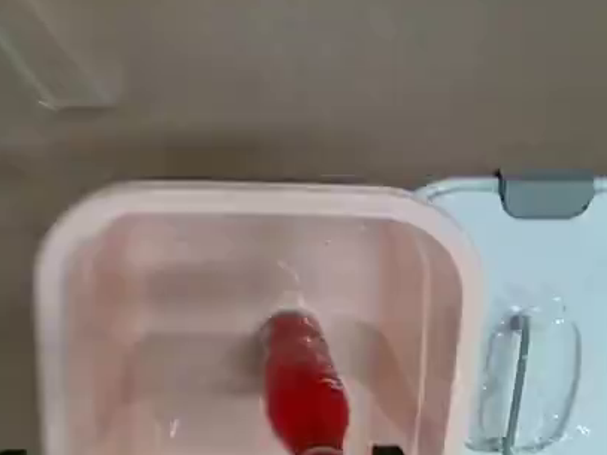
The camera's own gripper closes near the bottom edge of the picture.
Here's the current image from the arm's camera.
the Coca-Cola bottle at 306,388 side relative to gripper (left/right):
right
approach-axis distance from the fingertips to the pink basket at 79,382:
18 cm
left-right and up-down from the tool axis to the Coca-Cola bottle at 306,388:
right 5 cm, then down 5 cm
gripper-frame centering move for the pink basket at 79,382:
left 9 cm, then down 5 cm
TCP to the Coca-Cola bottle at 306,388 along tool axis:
19 cm
